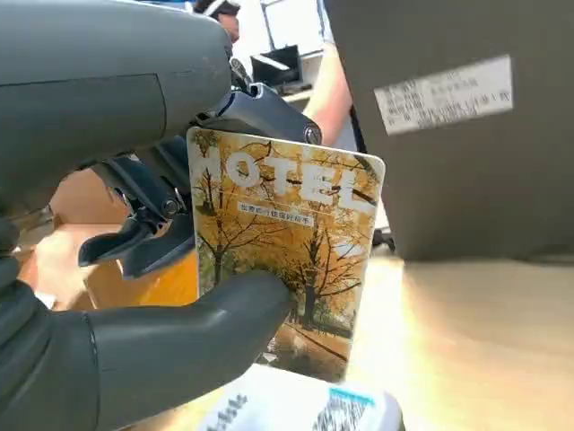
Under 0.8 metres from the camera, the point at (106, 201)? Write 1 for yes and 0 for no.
1

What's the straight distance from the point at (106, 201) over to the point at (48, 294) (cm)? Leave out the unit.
8.6

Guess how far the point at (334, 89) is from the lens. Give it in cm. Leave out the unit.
61.1

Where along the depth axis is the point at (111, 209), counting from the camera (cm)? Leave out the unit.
33.0

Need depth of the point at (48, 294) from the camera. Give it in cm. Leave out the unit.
29.9

